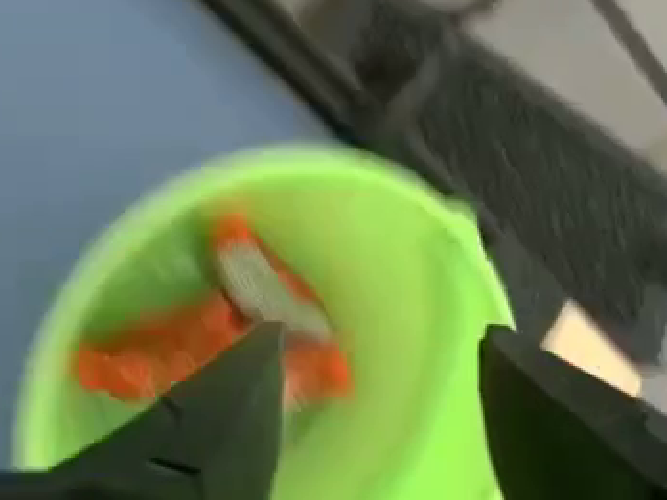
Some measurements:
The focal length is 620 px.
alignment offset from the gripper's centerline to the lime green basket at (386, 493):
0.9 centimetres right / 9.7 centimetres down
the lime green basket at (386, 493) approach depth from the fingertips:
6.9 centimetres
